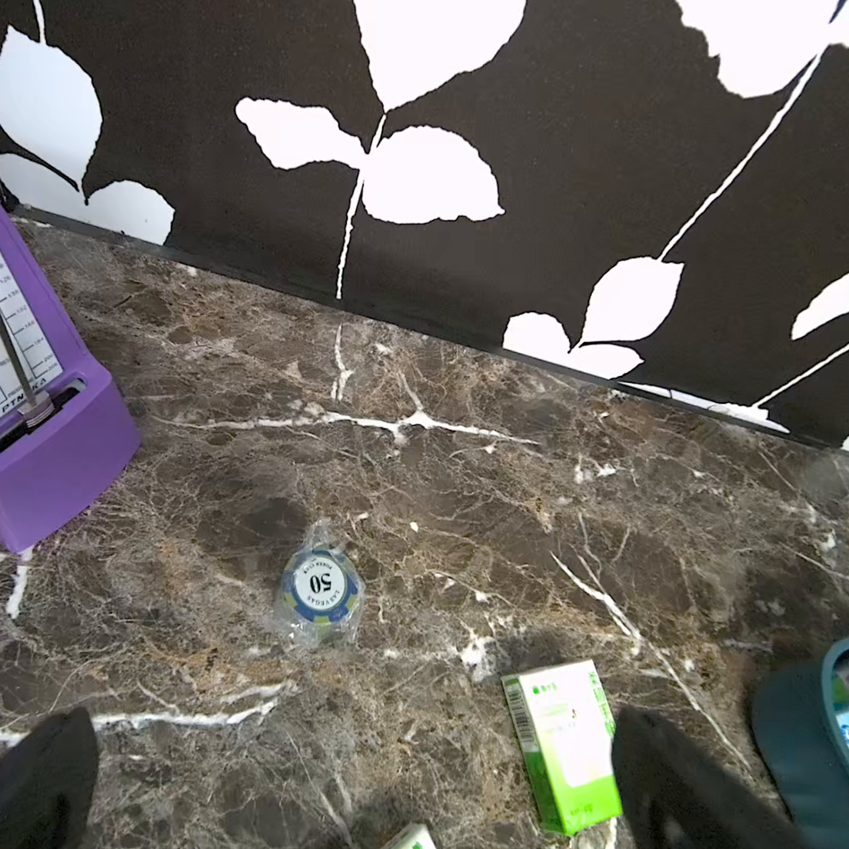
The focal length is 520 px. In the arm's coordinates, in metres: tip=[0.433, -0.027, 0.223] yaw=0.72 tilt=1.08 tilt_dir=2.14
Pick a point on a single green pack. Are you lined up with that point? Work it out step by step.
Single green pack: pixel (567, 747)
Where the gripper would land if lowered straight down: (256, 788)
Gap right in the picture ≈ 0.161 m
Gap up in the picture ≈ 0.017 m
Picture right, in the arm's axes = (cos(yaw), sin(yaw)) = (cos(0.72), sin(0.72)) = (0.752, 0.659)
Picture up, in the arm's axes = (-sin(yaw), cos(yaw)) = (-0.659, 0.752)
Move = gap right × picture right + gap up × picture up = 0.161 × (0.752, 0.659) + 0.017 × (-0.659, 0.752) = (0.110, 0.119) m
New position = tip + move = (0.433, -0.027) + (0.110, 0.119) = (0.543, 0.092) m
Length of the move = √(0.110² + 0.119²) = 0.162 m
Lined up (within 0.02 m)? 0.162 ≥ 0.02, so no
